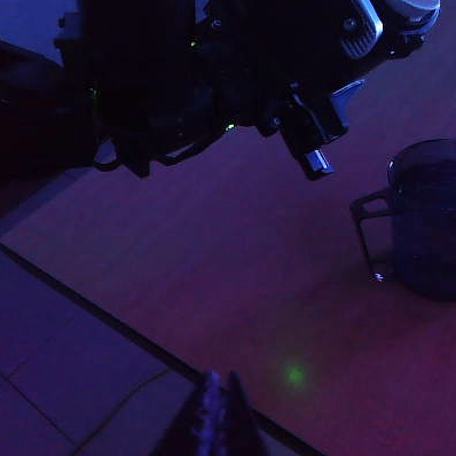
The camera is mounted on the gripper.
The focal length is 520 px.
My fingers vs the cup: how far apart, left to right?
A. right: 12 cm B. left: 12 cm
A.
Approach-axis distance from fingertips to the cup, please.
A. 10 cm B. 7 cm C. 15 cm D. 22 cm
D.
